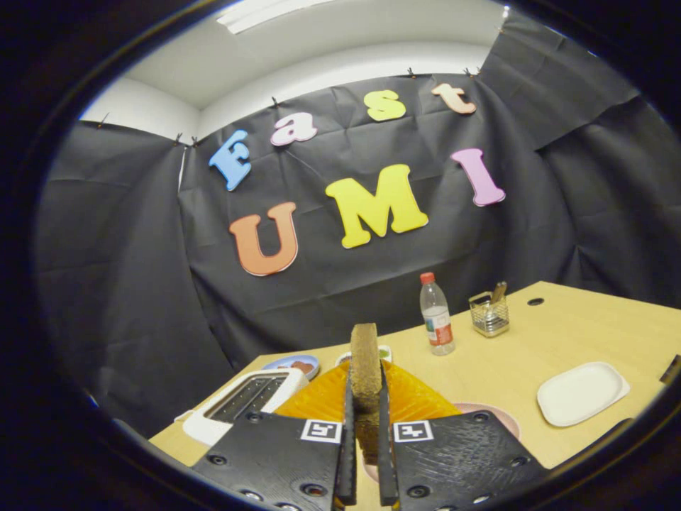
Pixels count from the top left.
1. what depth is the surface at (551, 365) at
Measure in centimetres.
approximately 22.4 cm
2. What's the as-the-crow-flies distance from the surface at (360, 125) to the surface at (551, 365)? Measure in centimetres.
approximately 119.8 cm
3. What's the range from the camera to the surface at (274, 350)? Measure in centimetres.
approximately 91.4 cm
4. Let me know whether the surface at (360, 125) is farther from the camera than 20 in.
yes
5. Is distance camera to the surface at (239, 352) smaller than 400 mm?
no
